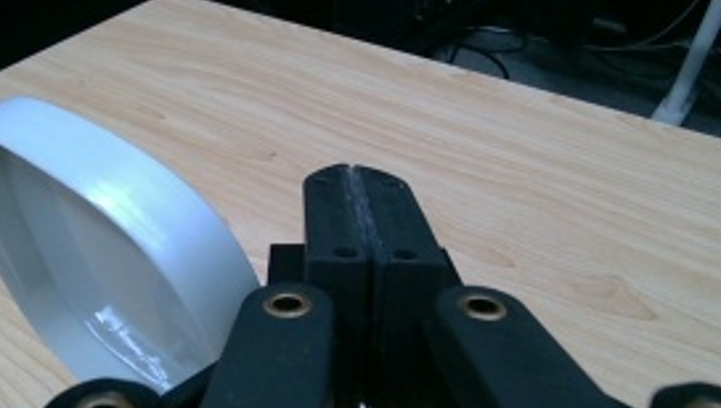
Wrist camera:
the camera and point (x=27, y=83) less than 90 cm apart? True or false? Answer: True.
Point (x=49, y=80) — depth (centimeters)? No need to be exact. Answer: 44 cm.
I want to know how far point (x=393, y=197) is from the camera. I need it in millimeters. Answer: 98 mm.
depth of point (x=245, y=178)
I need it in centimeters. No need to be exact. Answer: 35 cm.
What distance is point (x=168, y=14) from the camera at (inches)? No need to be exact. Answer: 21 in.
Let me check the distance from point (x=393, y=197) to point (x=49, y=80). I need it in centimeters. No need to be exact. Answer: 44 cm.
